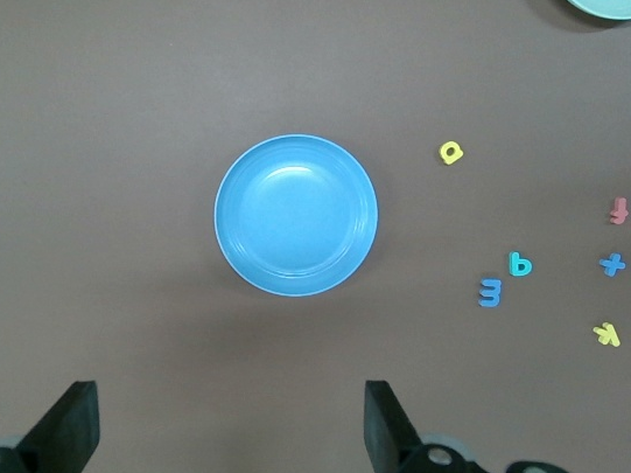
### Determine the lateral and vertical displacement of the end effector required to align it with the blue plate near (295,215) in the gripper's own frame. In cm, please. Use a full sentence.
The in-plane displacement between the gripper axis and the blue plate amounts to 5.2 centimetres right and 3.2 centimetres up.

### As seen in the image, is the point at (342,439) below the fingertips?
Yes.

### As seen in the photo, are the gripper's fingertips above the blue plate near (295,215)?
No.

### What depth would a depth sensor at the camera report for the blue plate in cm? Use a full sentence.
The z-distance from the camera to the blue plate is 56.6 centimetres.

